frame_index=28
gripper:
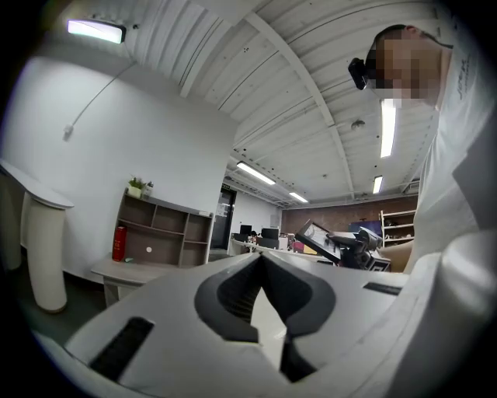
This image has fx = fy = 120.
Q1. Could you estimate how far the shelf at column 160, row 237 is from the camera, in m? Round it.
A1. 0.9

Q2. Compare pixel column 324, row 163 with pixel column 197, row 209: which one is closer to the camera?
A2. pixel column 197, row 209

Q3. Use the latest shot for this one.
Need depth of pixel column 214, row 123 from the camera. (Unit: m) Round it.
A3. 1.5

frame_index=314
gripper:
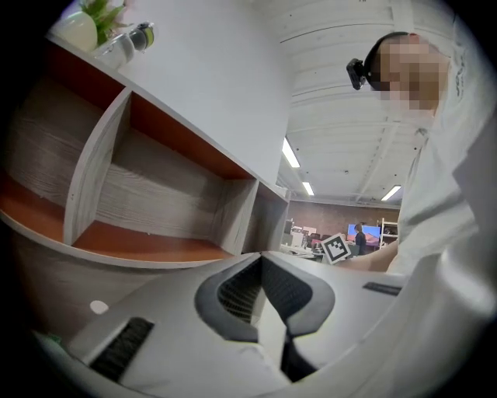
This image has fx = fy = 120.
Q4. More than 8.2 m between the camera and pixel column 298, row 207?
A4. No

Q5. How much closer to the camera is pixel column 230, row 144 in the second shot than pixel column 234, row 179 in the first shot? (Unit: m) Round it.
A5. 3.6

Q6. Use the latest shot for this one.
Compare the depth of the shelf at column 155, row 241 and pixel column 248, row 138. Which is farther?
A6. pixel column 248, row 138

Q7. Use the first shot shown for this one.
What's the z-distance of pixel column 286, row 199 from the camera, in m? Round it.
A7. 5.0

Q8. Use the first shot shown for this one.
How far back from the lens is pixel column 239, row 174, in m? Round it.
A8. 3.5

